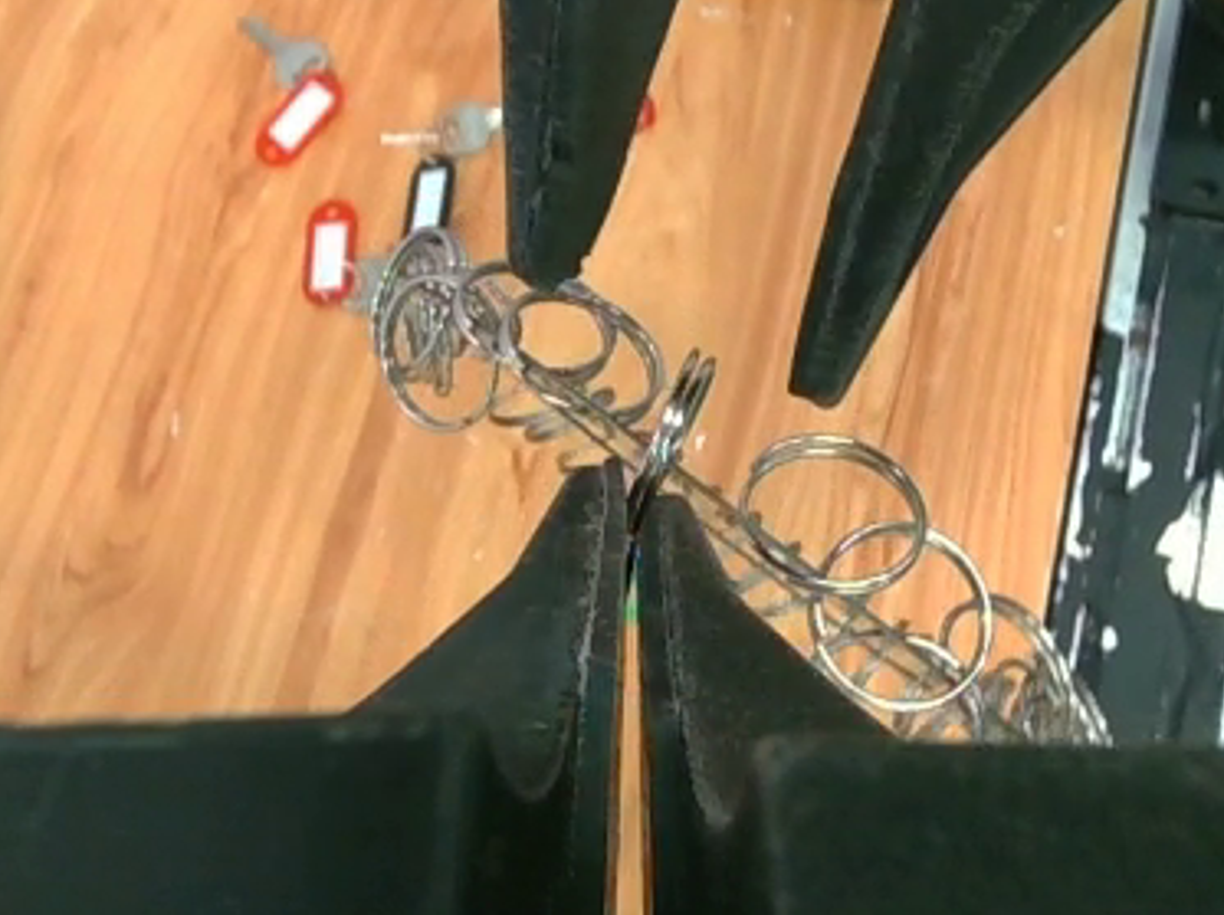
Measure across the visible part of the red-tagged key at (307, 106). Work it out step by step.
Real size ≈ 4.9 cm
Endpoints: (261, 159), (335, 76)
Size in pixels = √((335 - 261)² + (159 - 76)²) = 111 px
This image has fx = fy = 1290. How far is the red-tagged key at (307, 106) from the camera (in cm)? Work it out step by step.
Depth = focal length × real size / size in pixels = 1290 × 4.9 / 111 = 56.9 cm
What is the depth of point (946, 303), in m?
0.504
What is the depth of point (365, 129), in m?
0.563
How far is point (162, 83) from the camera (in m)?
0.585
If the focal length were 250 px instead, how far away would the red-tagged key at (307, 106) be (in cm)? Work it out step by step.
Depth = focal length × real size / size in pixels = 250 × 4.9 / 111 = 11.0 cm
